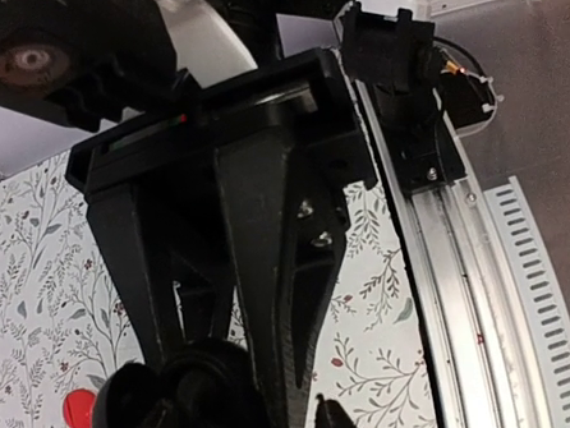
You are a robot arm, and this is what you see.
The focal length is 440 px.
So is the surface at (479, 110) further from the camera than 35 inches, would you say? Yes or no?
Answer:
No
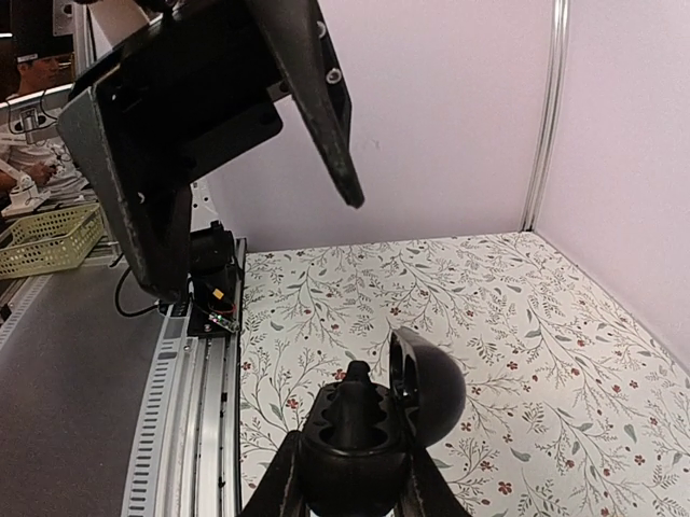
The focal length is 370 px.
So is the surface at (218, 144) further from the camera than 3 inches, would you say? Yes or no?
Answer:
Yes
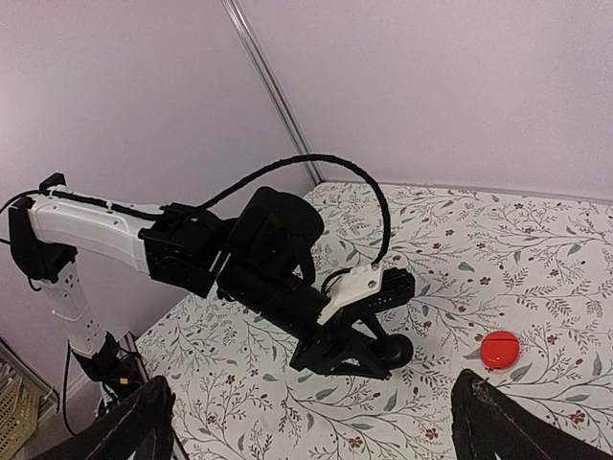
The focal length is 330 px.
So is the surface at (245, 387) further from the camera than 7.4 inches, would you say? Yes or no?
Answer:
Yes
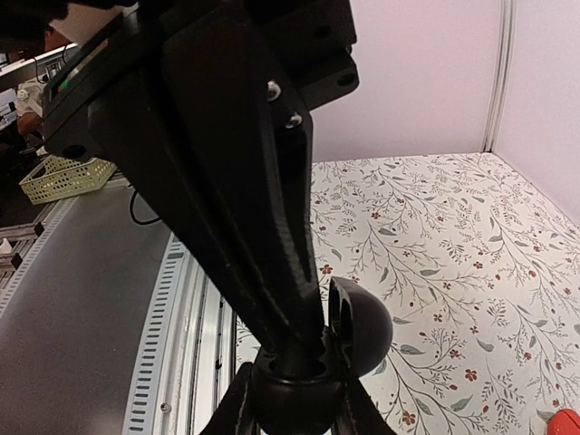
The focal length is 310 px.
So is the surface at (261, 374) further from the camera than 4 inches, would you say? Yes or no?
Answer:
No
